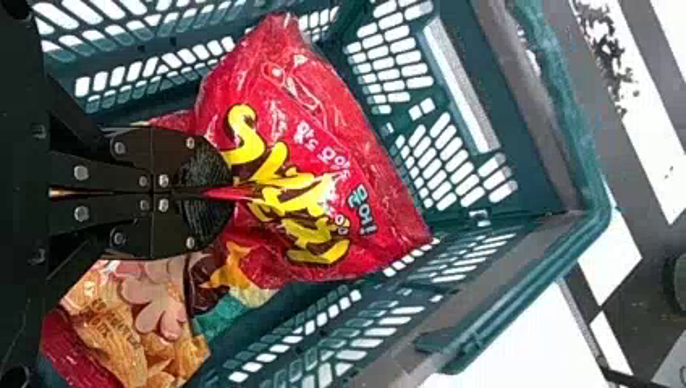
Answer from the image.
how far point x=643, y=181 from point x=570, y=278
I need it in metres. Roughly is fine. about 0.8 metres
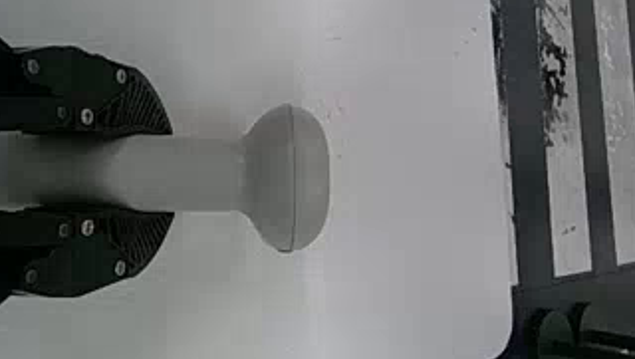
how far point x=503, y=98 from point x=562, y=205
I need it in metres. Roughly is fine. about 0.7 metres
